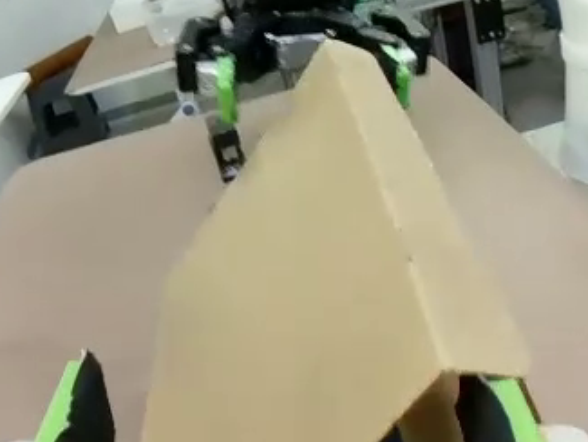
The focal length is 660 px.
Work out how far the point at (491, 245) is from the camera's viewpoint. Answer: about 0.50 m
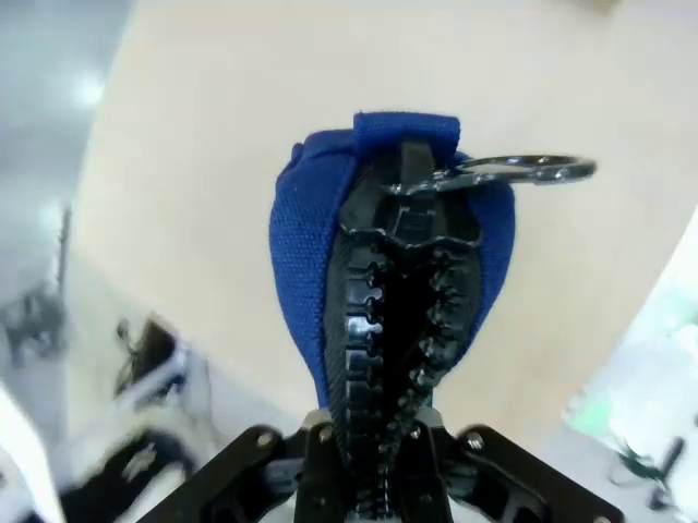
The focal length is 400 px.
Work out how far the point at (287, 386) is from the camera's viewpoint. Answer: about 0.40 m
